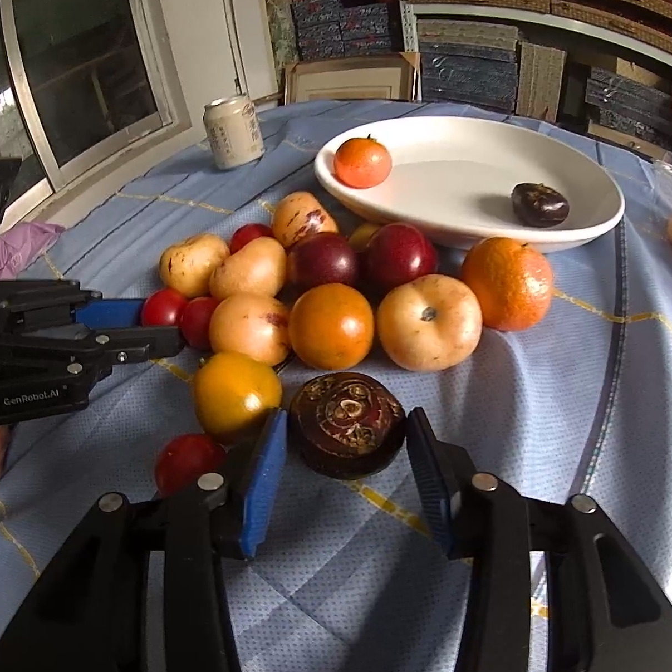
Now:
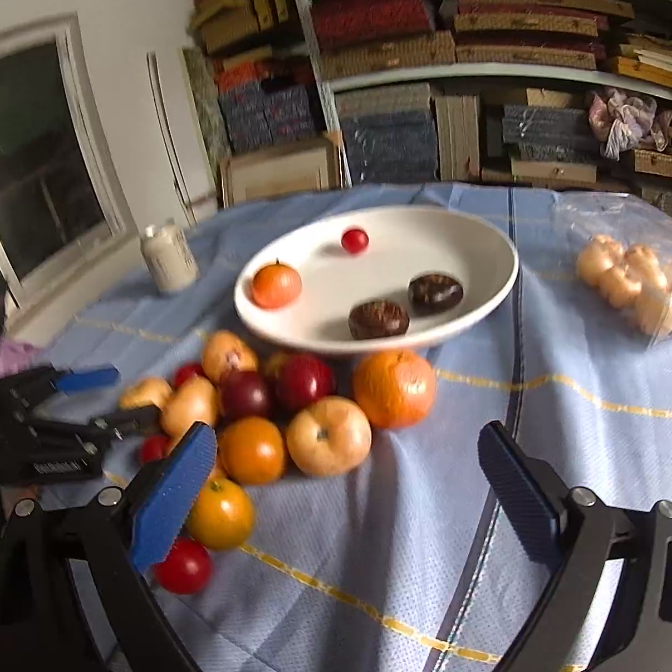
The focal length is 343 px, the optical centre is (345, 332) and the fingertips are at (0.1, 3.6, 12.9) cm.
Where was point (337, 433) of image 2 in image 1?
[449, 316]
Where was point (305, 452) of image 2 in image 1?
[404, 334]
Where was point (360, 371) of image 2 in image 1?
[477, 253]
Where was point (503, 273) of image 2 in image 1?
[608, 205]
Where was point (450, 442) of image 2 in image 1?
[556, 360]
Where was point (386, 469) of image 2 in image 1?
[496, 372]
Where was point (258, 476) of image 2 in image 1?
[336, 356]
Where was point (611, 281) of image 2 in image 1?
out of view
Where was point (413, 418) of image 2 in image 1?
[527, 321]
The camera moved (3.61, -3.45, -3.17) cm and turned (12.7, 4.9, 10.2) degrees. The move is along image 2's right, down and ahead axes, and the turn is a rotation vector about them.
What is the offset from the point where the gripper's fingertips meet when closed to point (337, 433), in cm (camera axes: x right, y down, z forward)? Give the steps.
In image 1: (449, 316)
Lens distortion: small
Without the rotation = (449, 316) rotated by (-12.7, -4.9, -10.2) degrees = (421, 376)
Shift in x = 421 - 337 = 84 px
Pixels from centre = 421 - 345 = 76 px
Depth = (focal length * move right - pixels from centre * move ahead) / shift = (343 * 3.61 - 76 * (-3.17)) / 84 = (1238.23 - (-240.92)) / 84 = 1479.15 / 84 = 17.6 cm
Right of the camera = (x - centre x) * depth / focal length = (337 - 345) * 17.6 / 343 = -0.4 cm
Down from the camera = (y - centre y) * depth / focal length = (433 - 332) * 17.6 / 343 = 5.2 cm
From the fingertips = (right, down, depth) - fingertips = (-0.4, 5.2, 17.6) - (0.1, 3.6, 12.9) = (-0.5, 1.6, 4.7) cm
Would the fingertips close on that exact spot? no
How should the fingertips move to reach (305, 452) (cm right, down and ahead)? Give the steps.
In image 1: (404, 334)
Lens distortion: small
Without the rotation = (404, 334) rotated by (-12.7, -4.9, -10.2) degrees = (381, 402)
Shift in x = 381 - 305 = 76 px
Pixels from centre = 381 - 345 = 36 px
Depth = (focal length * move right - pixels from centre * move ahead) / shift = (343 * 3.61 - 36 * (-3.17)) / 76 = (1238.23 - (-114.12)) / 76 = 1352.35 / 76 = 17.8 cm
Right of the camera: about -2.2 cm
Down from the camera: about 6.6 cm
From the fingertips = (right, down, depth) - fingertips = (-2.2, 6.6, 17.8) - (0.1, 3.6, 12.9) = (-2.3, 3.0, 4.9) cm
Would the fingertips close on that exact spot? no
